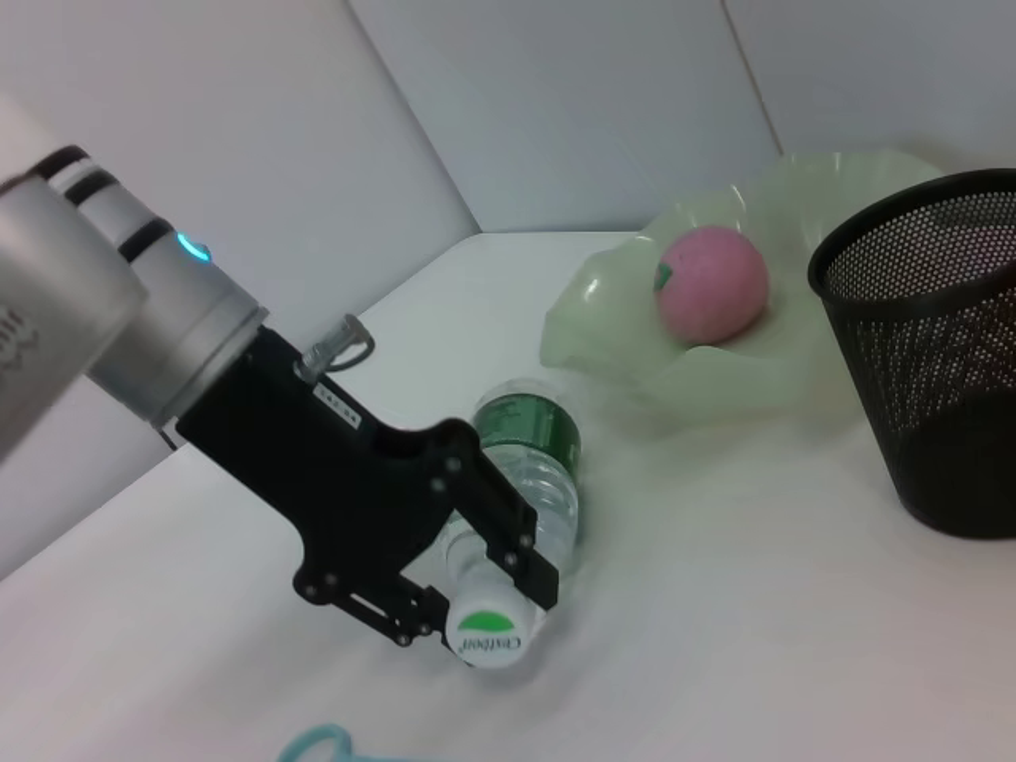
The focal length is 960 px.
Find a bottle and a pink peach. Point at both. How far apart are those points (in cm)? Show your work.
Bottle: at (532, 467), depth ~ 42.2 cm
Pink peach: at (713, 284), depth ~ 51.6 cm
Difference across the image ~ 13.3 cm
Depth difference = 51.6 - 42.2 = 9.4 cm
Total distance = sqrt(difference across the image**2 + depth difference**2) = sqrt(13.3**2 + 9.4**2) = 16.3 cm
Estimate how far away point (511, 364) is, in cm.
66.7
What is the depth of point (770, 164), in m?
0.620
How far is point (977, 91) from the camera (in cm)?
48.2
